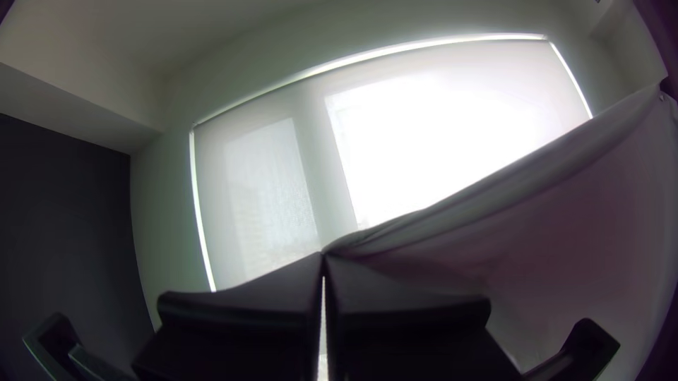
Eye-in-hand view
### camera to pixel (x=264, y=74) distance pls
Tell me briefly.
107.0 centimetres.

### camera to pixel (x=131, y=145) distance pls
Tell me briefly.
133.8 centimetres.

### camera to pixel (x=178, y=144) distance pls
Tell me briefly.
119.5 centimetres.

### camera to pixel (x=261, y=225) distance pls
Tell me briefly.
96.0 centimetres.

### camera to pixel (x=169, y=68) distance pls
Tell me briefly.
126.8 centimetres.

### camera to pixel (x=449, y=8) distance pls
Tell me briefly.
84.3 centimetres.

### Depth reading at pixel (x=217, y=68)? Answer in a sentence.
It's about 119.7 centimetres away.

